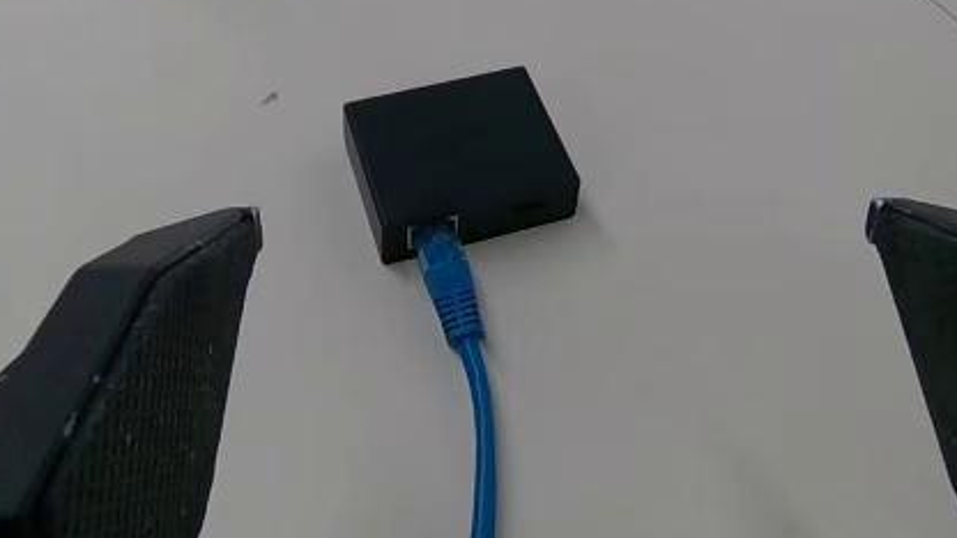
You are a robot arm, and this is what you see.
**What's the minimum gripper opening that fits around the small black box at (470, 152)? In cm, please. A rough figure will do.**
5 cm

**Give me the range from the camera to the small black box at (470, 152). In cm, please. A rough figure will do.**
Depth: 24 cm.

